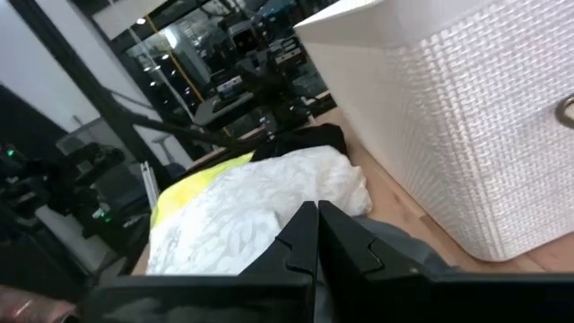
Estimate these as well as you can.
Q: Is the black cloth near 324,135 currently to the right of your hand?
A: Yes
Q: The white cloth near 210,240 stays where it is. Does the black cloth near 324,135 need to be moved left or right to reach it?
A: Left
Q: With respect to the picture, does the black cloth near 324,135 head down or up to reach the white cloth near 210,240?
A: Down
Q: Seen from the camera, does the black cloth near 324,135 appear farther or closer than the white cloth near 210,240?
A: Farther
